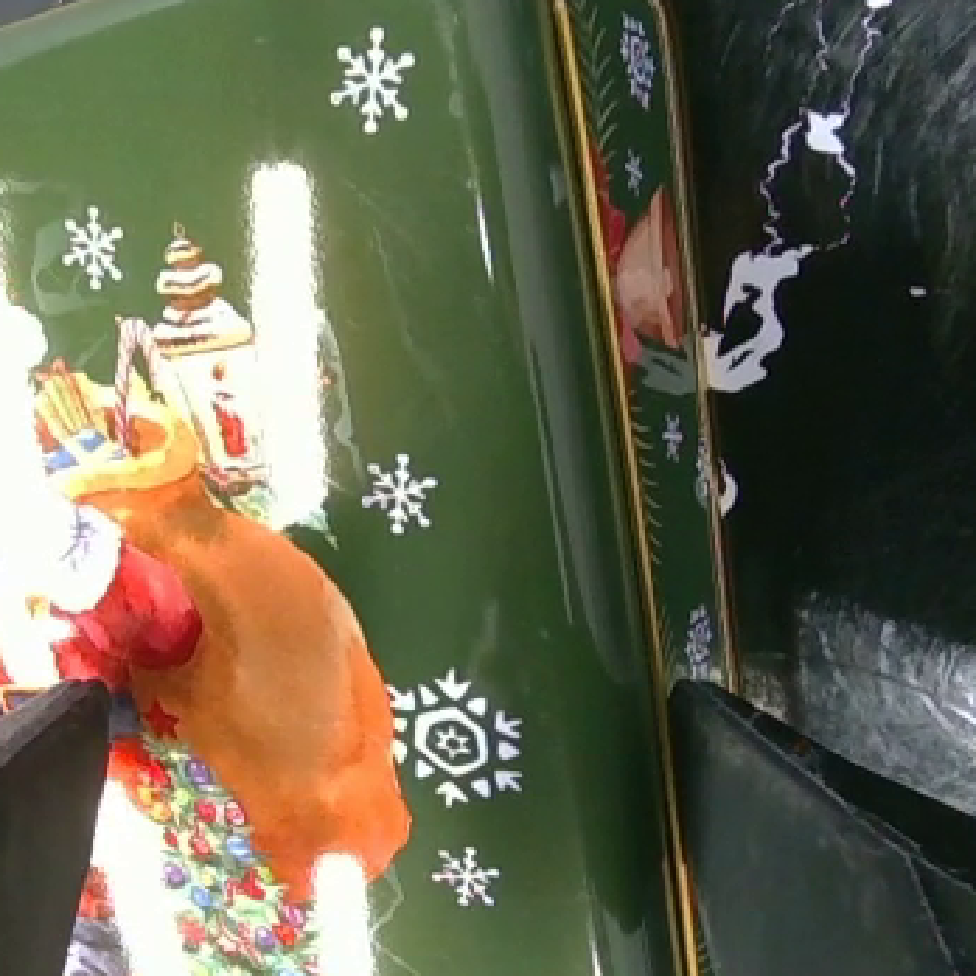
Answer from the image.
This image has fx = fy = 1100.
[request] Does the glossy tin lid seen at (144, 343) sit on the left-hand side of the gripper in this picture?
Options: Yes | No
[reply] Yes
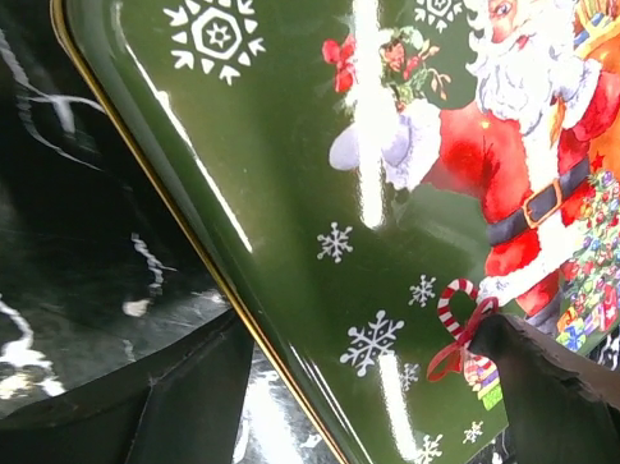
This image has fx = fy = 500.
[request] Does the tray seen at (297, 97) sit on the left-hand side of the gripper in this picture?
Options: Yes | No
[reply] Yes
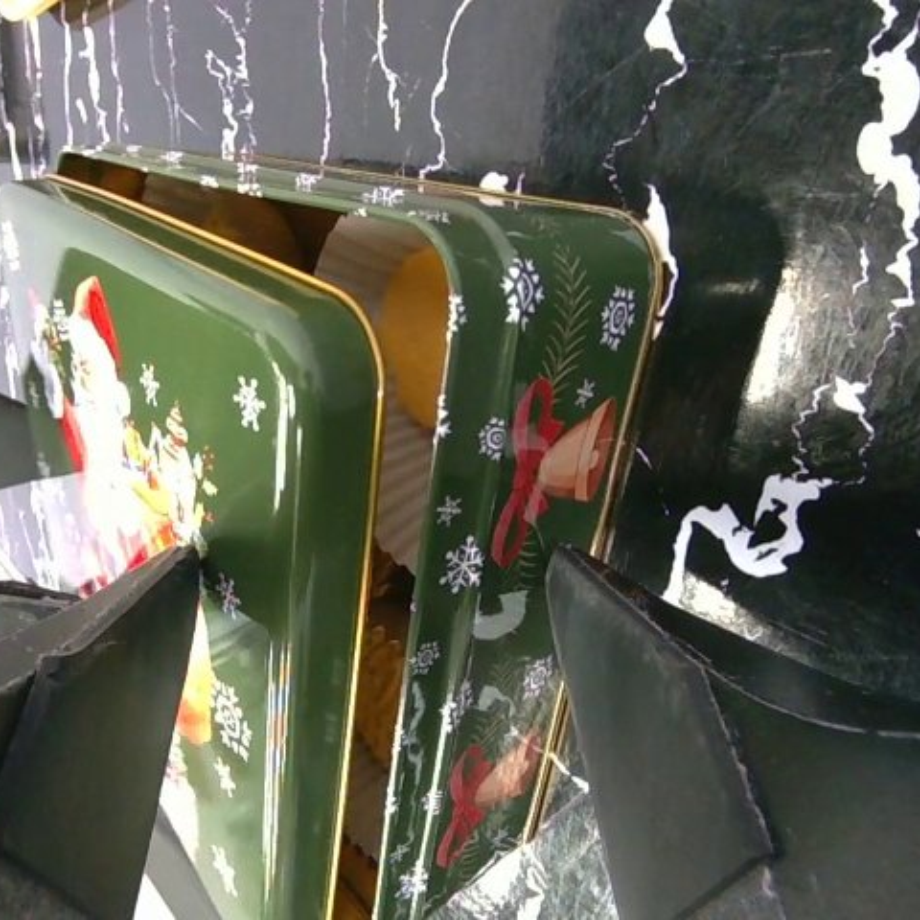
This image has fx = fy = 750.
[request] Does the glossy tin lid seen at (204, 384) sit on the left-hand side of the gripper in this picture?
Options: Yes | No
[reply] Yes
